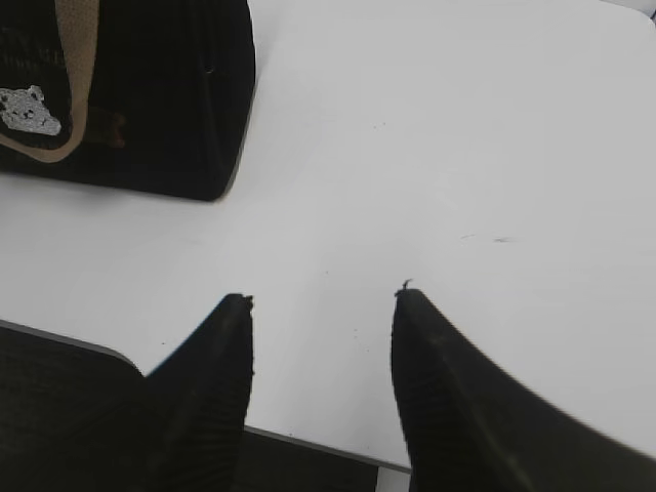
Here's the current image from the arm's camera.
Depth reading at the black bag near (155, 92), in cm? Answer: 32.9 centimeters
Compared to the surface at (44, 334), how much farther from the lens is the surface at (244, 100), in cm? Answer: 8.2 centimeters
How far away does the surface at (147, 248) sit from the point where this was shot, in cm? Answer: 36.9 centimeters
How far away does the surface at (205, 52) sit from the point where this was shot, in cm? Answer: 32.8 centimeters
